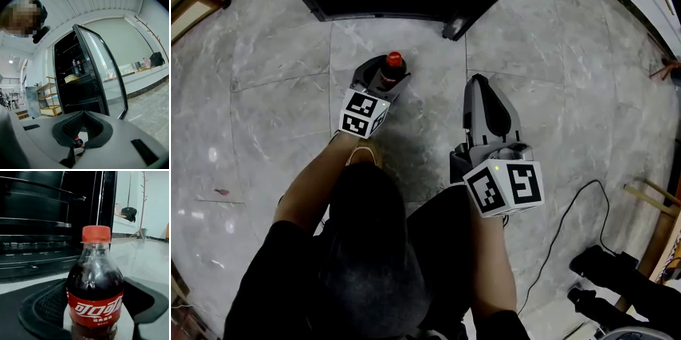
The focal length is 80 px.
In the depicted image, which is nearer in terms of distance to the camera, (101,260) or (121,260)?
(101,260)

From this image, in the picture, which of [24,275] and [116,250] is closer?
[24,275]

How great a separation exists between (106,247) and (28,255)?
232mm

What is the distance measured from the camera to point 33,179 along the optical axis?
303 mm

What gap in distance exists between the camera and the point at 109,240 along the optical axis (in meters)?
0.103

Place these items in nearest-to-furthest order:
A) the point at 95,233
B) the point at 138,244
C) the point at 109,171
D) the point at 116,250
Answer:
the point at 95,233, the point at 109,171, the point at 116,250, the point at 138,244

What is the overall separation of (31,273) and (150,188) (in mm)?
3775

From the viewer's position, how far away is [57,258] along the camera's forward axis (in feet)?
0.803

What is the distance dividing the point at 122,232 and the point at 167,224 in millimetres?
2013

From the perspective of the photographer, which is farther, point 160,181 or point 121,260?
point 160,181

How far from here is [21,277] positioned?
0.719 feet

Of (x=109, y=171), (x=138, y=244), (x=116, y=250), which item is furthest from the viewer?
(x=138, y=244)

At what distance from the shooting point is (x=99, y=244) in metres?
0.101

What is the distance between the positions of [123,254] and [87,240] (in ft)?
1.777

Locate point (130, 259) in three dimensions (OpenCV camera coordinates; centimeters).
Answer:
(27.9, 3.2, 47.8)

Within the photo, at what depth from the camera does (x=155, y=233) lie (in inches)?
87.77

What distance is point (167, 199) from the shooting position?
1581mm

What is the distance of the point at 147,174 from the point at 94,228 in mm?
4018

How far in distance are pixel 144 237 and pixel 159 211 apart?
1.243m

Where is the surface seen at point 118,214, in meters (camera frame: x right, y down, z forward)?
(0.640, -0.769, 1.372)

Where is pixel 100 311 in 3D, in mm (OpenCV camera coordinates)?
(18, 70, 98)

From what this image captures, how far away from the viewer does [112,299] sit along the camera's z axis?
0.097 m

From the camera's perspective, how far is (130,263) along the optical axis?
1.356 ft
